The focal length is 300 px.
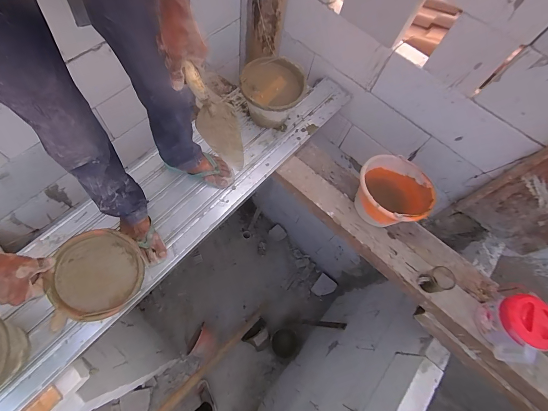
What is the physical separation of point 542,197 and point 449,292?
41.9 cm

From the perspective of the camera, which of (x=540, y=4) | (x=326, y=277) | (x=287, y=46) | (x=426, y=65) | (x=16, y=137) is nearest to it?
(x=540, y=4)

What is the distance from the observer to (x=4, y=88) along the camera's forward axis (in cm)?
43.0

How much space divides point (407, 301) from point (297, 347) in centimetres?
108.2

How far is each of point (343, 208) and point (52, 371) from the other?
101.4 centimetres

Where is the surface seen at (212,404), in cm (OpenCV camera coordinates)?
(-50.7, 160.0, 239.0)

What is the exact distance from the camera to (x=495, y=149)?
1.032 metres

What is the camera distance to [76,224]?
3.133ft

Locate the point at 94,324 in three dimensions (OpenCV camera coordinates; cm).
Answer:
(-52.8, 35.0, 83.5)

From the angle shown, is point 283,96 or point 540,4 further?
point 283,96

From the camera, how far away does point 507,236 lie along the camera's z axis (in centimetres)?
121.2

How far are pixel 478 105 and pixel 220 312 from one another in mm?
2334

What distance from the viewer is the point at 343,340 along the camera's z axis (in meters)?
1.879

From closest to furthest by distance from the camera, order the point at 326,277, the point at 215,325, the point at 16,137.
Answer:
the point at 16,137 → the point at 215,325 → the point at 326,277

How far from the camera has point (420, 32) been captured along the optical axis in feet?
5.223

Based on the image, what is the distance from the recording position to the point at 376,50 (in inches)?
43.49

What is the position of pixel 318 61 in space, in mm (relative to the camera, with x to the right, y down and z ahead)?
(188, -619, 1274)

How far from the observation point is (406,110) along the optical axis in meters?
1.172

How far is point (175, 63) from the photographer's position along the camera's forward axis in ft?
1.620

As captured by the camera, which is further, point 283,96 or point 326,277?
point 326,277

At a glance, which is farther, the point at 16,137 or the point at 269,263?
the point at 269,263

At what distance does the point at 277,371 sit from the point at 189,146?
2.380 metres

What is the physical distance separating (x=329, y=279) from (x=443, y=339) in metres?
1.779
